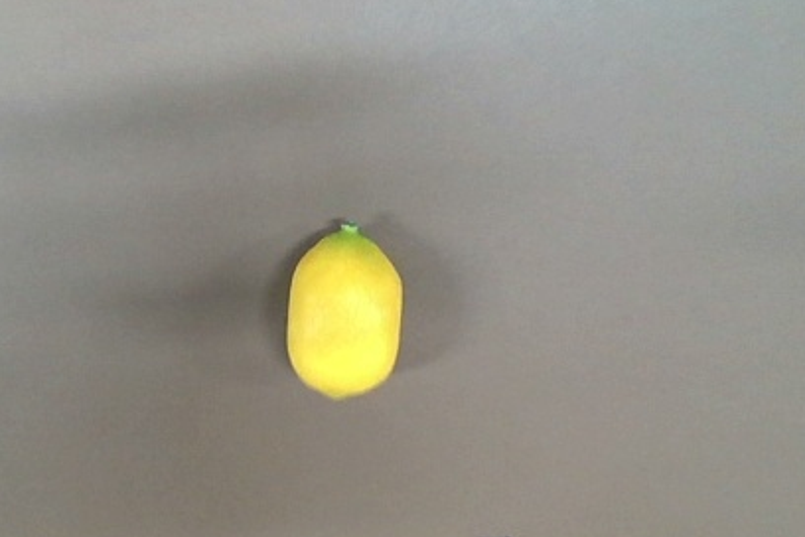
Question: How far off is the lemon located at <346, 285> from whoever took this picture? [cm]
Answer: Around 38 cm.

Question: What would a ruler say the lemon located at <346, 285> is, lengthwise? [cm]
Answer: It comes to about 9 cm.

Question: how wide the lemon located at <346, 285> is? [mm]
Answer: 57 mm or so.

